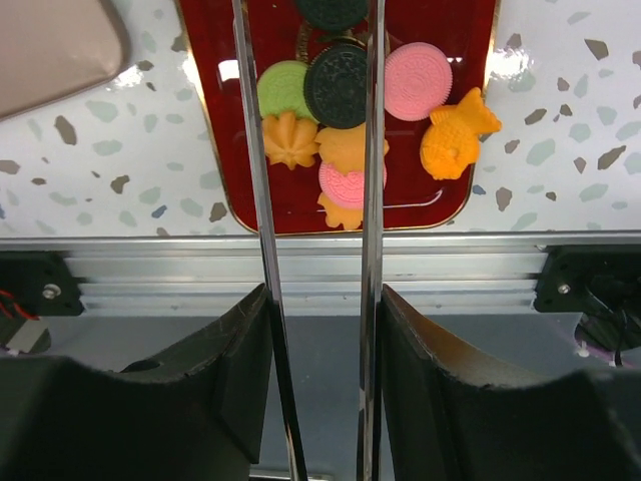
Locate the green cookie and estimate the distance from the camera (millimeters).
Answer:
column 287, row 89, 236 mm
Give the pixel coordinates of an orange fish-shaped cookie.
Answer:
column 456, row 130
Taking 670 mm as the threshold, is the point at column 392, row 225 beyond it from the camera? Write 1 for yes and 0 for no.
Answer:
0
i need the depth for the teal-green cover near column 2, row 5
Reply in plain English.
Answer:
I don't see the teal-green cover anywhere in the frame.
